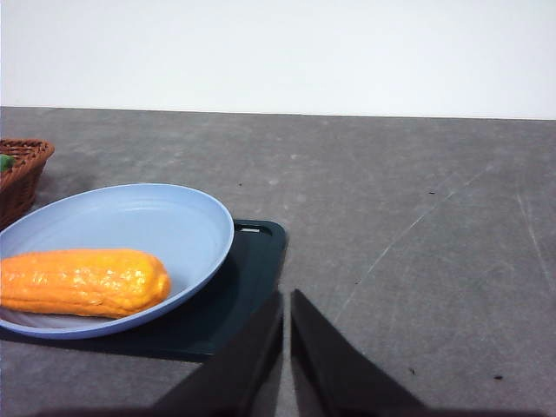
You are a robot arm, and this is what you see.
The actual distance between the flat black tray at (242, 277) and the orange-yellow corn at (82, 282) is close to 11.8 centimeters.
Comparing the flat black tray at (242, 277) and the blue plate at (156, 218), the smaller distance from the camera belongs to the flat black tray.
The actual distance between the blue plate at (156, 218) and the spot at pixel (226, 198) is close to 9.0 centimeters.
